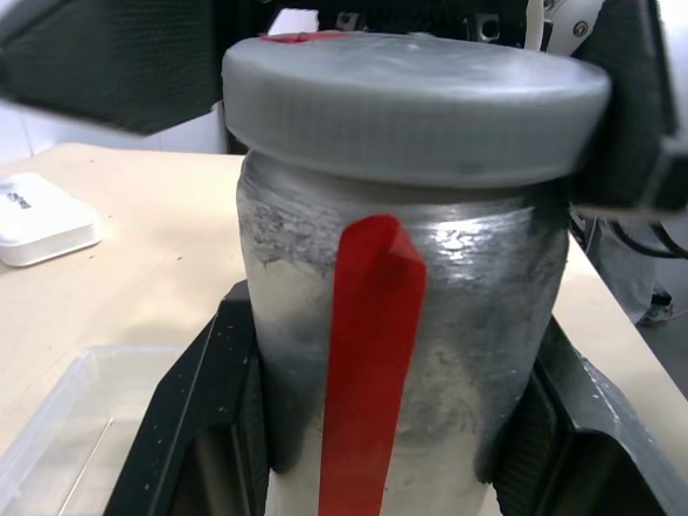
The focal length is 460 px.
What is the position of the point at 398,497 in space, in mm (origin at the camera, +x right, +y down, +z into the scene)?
(8, 36, 68)

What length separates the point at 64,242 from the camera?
39.2cm

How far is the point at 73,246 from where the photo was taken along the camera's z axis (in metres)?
0.401

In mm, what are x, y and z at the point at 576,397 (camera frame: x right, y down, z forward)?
(31, 19, 62)

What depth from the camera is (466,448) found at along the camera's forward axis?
6.6 cm

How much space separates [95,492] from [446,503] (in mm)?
203

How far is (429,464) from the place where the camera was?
0.215 ft

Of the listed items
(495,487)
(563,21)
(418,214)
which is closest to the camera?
(418,214)

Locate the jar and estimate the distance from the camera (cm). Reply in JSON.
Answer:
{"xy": [398, 361], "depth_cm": 5.7}

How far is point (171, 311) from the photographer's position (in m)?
0.337

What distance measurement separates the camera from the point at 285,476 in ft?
0.247

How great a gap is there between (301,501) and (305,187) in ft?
0.169

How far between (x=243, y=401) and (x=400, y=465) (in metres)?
0.024

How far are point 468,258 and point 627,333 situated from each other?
1.204 feet

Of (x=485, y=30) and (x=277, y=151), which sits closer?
(x=277, y=151)

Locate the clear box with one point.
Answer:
(35, 433)

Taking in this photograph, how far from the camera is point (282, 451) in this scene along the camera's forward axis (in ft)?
0.240

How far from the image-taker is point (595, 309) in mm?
379
